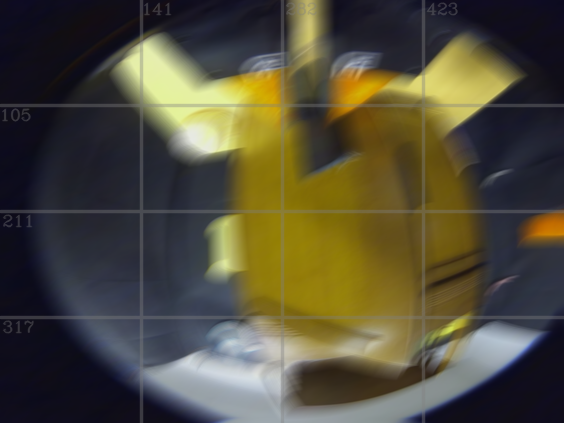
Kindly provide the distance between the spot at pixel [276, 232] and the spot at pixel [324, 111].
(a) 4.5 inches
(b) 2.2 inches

(a)

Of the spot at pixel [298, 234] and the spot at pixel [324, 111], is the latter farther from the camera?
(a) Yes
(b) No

(b)

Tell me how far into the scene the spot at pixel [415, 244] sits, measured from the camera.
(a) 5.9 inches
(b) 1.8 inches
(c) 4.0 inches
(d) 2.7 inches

(d)

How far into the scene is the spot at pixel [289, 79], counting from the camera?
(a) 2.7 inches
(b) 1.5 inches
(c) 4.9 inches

(a)

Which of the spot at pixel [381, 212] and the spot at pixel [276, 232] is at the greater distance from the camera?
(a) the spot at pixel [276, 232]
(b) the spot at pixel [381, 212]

(a)

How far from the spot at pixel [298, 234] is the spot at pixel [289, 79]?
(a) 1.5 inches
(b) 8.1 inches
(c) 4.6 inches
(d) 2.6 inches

(c)

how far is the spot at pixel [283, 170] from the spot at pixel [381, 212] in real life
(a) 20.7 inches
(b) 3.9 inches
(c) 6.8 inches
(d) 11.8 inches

(b)

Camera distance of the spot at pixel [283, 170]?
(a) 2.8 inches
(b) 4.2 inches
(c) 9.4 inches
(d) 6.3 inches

(d)

